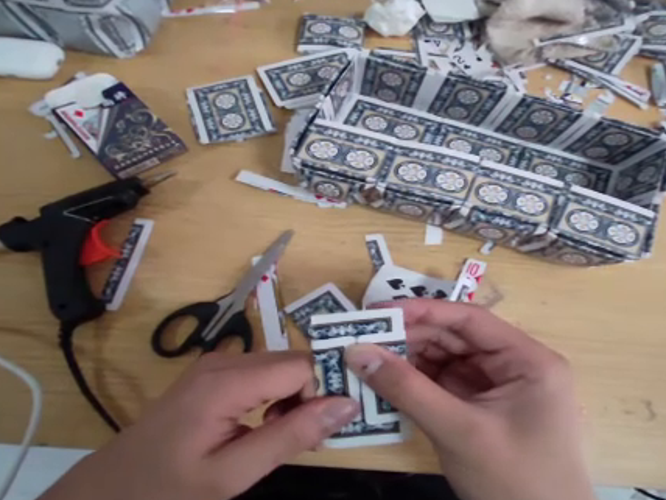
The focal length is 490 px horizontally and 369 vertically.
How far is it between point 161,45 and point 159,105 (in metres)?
0.084

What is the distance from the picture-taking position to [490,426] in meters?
0.203

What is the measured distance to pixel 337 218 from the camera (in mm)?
368

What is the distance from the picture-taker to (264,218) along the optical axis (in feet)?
1.203

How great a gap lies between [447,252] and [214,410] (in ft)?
0.701

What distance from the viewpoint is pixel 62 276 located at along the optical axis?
1.078 feet

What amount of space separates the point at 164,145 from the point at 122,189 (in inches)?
2.17

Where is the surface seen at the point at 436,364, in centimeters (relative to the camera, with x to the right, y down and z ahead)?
(5.4, 7.8, 26.0)

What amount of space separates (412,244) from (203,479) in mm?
225

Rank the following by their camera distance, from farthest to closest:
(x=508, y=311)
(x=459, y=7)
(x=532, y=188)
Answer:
1. (x=459, y=7)
2. (x=508, y=311)
3. (x=532, y=188)

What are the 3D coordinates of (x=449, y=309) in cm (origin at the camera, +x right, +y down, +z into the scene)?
(5.5, 3.7, 23.3)

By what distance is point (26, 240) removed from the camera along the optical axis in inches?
13.30

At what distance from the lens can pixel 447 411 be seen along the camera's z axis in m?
0.206

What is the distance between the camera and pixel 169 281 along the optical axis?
0.352 m

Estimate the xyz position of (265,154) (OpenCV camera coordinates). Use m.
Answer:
(-0.054, -0.102, 0.385)

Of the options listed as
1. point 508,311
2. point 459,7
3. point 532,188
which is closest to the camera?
point 532,188

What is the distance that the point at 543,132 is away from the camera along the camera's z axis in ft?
1.184

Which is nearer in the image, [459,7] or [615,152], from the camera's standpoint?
[615,152]

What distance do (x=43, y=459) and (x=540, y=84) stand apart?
19.50 inches

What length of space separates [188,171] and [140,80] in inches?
4.83

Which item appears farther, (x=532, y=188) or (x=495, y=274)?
(x=495, y=274)

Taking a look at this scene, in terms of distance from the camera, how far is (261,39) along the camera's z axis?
42.3 centimetres
